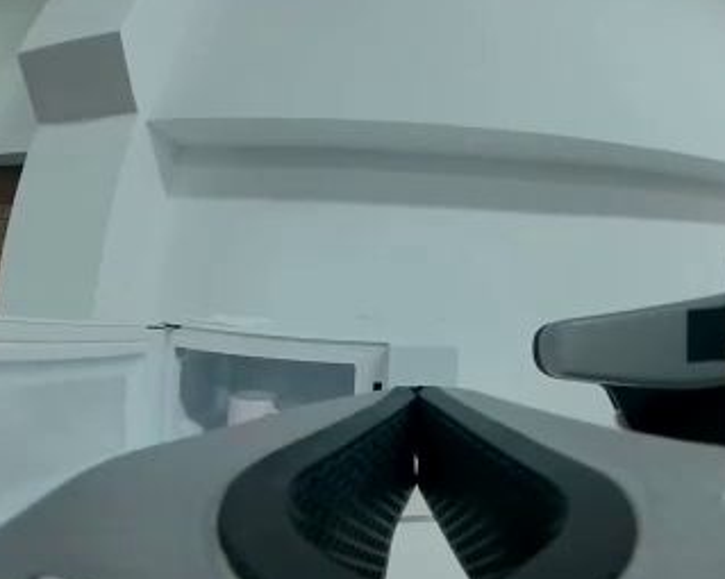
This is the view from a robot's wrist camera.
Which one is less deep in the scene, the spot at column 382, row 62 or the spot at column 471, row 185?
the spot at column 382, row 62

Which one is less deep in the scene, the spot at column 132, row 221 or the spot at column 187, row 425?
the spot at column 187, row 425

depth from camera for the spot at column 596, row 87
roughly 68.2 cm

Work out how far the spot at column 471, row 185 is from the spot at column 596, row 87.
roughly 45.5 cm

